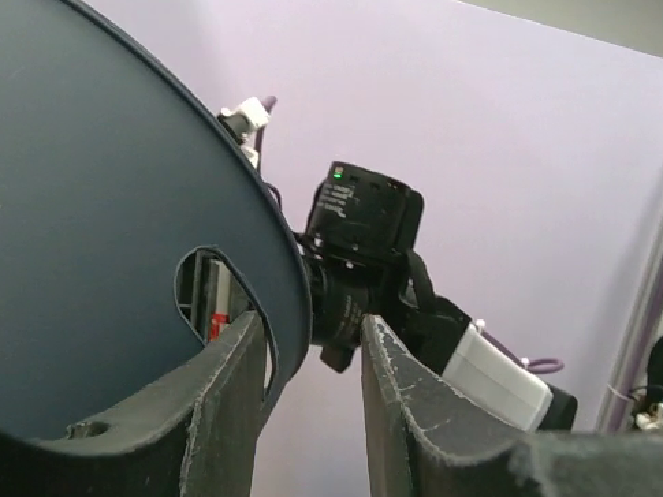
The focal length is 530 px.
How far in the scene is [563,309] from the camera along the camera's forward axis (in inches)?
31.76

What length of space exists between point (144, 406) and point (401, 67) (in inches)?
30.51

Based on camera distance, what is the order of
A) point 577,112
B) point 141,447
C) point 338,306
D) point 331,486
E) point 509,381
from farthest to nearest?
point 331,486 → point 577,112 → point 509,381 → point 338,306 → point 141,447

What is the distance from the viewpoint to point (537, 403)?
0.498 metres

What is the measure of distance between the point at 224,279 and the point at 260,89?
58.6 centimetres

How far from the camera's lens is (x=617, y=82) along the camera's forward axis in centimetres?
77.5

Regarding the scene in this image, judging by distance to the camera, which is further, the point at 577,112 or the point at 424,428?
the point at 577,112

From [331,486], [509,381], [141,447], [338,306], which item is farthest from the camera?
[331,486]

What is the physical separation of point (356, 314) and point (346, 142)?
50.2 centimetres

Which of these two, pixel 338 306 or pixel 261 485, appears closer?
pixel 338 306

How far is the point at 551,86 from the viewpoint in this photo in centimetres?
78.0

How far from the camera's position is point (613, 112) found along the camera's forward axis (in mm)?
779

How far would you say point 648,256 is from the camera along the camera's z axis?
792 mm

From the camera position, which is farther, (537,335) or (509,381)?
(537,335)

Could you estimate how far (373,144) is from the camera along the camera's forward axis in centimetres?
80.2

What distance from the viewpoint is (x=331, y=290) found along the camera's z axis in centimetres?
33.4

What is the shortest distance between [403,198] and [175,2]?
0.628 m

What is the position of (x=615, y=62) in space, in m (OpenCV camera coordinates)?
(0.424, -0.278, 0.773)

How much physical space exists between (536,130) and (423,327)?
0.547 metres

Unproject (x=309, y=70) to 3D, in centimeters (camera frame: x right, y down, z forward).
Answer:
(-3.3, -26.9, 79.6)

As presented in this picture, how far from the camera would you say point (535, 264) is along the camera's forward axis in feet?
2.638

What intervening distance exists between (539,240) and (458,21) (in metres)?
0.351

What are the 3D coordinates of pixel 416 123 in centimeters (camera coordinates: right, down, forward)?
(12.8, -18.8, 79.5)
